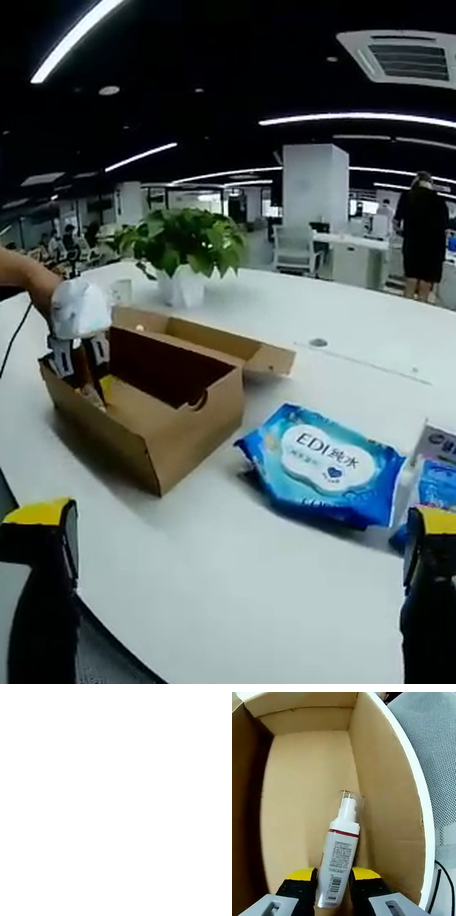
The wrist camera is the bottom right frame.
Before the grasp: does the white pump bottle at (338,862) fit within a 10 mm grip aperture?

No

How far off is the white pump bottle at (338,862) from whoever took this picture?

Around 97 mm

